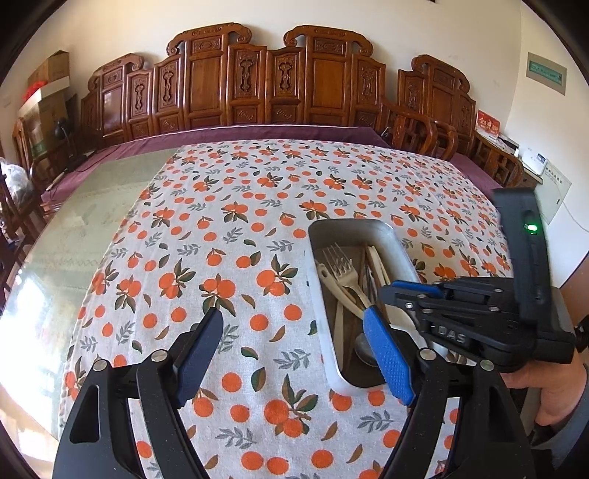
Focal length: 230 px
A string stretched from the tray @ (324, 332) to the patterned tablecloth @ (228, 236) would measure 21 cm.
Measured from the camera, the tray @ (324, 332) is 20 cm away.
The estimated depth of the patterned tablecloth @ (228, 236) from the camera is 34 cm.
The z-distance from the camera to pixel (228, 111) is 108 cm.
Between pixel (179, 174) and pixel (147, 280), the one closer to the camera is pixel (147, 280).
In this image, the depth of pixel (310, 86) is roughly 103 cm.
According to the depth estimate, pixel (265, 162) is 52 cm from the camera.
